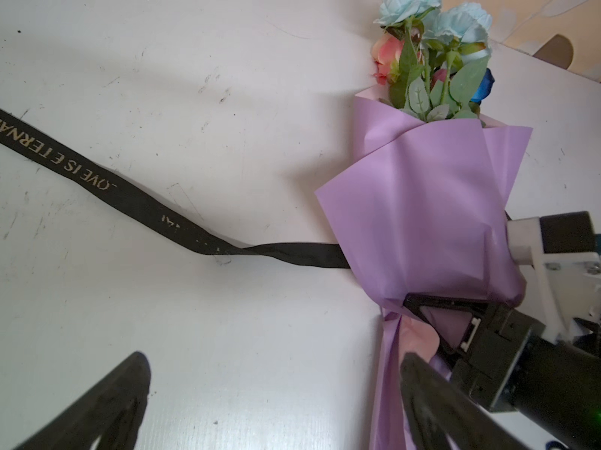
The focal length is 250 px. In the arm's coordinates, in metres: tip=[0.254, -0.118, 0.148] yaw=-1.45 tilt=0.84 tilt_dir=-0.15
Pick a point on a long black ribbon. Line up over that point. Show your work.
Long black ribbon: pixel (9, 127)
Spot straight below the gripper: (228, 340)
Error right in the picture ~ -0.201 m
Error up in the picture ~ 0.169 m
Picture right, in the arm's axes = (cos(yaw), sin(yaw)) = (cos(-1.45), sin(-1.45)) = (0.121, -0.993)
Picture up, in the arm's axes = (-sin(yaw), cos(yaw)) = (0.993, 0.121)
Move = error right * picture right + error up * picture up = -0.201 * (0.121, -0.993) + 0.169 * (0.993, 0.121) = (0.143, 0.220) m
Goal = tip + move = (0.254, -0.118) + (0.143, 0.220) = (0.397, 0.102) m
Distance to move = sqrt(0.143**2 + 0.220**2) = 0.262 m
Already lined up (within 0.02 m)? 0.262 >= 0.02, so no
